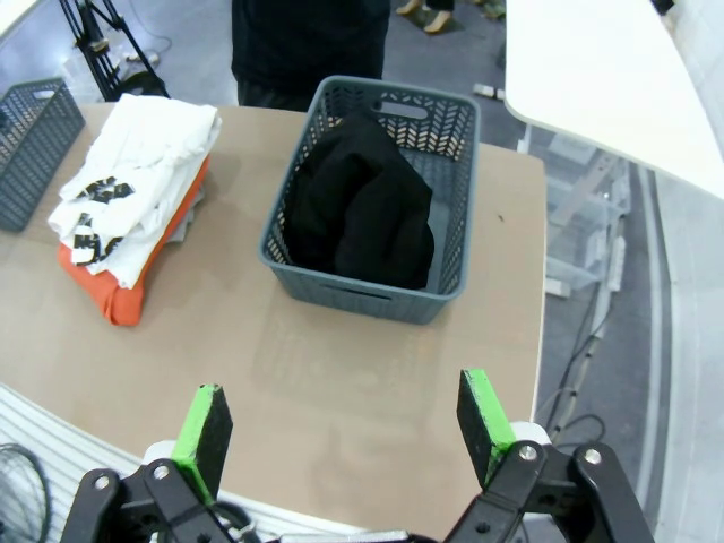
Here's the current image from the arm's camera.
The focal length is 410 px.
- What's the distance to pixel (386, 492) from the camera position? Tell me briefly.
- From where the picture was taken, pixel (386, 492) is about 17.7 inches away.
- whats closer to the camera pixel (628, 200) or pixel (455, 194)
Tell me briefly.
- Between pixel (628, 200) and pixel (455, 194), the one that comes first in depth is pixel (455, 194).
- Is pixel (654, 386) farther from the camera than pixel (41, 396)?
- Yes
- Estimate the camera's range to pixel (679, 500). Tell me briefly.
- From the lens, pixel (679, 500) is about 39.2 inches away.
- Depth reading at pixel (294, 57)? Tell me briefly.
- Pixel (294, 57) sits 29.9 inches from the camera.
